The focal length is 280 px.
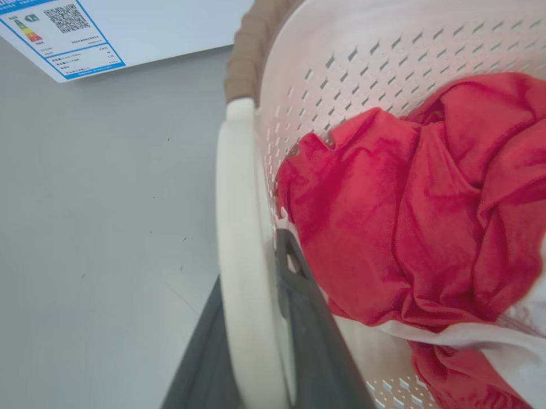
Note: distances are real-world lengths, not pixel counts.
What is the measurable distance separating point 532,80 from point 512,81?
1.1 centimetres

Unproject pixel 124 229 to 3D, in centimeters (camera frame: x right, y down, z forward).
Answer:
(-12.6, 2.2, 23.5)

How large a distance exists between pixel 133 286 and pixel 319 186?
173 mm

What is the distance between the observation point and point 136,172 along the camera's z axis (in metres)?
0.24

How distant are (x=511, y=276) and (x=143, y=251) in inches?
10.19

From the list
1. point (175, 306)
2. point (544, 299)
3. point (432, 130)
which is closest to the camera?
point (544, 299)

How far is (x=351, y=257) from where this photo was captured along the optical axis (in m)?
0.19

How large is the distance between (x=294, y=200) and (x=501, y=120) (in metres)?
0.14

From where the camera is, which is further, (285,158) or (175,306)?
(175,306)

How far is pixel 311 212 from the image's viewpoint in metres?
0.19

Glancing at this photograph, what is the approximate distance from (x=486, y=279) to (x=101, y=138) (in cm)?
31.1

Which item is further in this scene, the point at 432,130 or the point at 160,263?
the point at 160,263

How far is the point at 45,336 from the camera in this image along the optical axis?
8.55 inches

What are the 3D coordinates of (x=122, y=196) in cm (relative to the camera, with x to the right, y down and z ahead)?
(-13.0, -0.7, 24.0)

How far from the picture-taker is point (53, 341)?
0.712 feet

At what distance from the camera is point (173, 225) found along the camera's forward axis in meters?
0.23

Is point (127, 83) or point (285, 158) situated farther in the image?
point (127, 83)

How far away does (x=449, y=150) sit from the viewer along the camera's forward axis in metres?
0.18

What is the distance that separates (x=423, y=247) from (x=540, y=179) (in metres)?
0.07

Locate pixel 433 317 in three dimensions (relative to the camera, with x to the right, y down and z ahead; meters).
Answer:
(0.098, 0.069, 0.167)

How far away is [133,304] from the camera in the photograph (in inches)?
8.90

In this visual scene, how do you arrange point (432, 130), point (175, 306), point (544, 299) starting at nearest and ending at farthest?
point (544, 299), point (432, 130), point (175, 306)

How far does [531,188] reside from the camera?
158 mm
